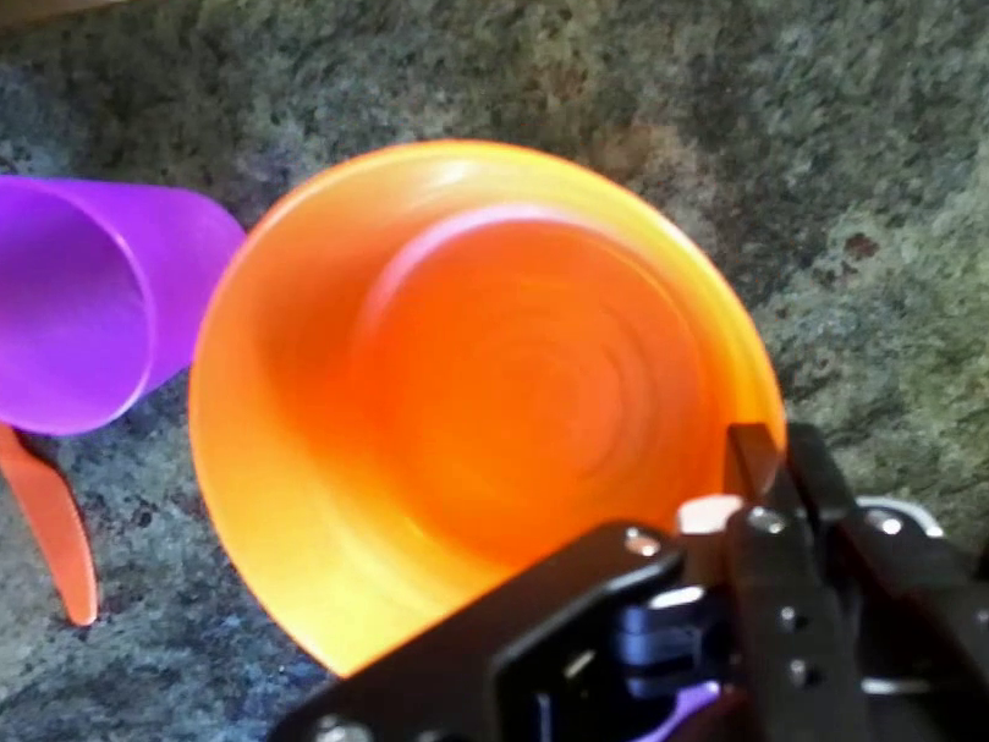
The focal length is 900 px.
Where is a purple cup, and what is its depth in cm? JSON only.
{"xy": [64, 269], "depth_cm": 31.3}
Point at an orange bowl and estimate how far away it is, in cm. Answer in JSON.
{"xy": [482, 367], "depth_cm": 21.2}
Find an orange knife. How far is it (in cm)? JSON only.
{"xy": [37, 483], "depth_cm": 37.5}
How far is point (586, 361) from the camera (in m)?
0.207
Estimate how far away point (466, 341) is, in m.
0.209
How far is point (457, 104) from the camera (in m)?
0.312
